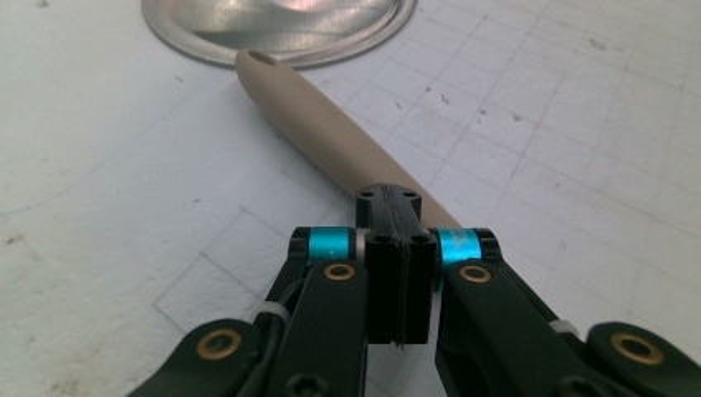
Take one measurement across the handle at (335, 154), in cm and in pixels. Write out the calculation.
Physical span ~ 2.0 cm
Edge pixels: (321, 169), (361, 127)
Span in the image = sqrt((361 - 321)**2 + (169 - 127)**2) = 58 px
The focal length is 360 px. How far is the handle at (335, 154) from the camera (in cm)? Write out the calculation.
Depth = focal length * physical span / span in the image = 360 * 2.0 / 58 = 12.4 cm
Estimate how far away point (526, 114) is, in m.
0.151
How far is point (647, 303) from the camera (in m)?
0.109
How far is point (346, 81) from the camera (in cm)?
15.9
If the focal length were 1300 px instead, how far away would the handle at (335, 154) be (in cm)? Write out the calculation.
Depth = focal length * physical span / span in the image = 1300 * 2.0 / 58 = 44.8 cm
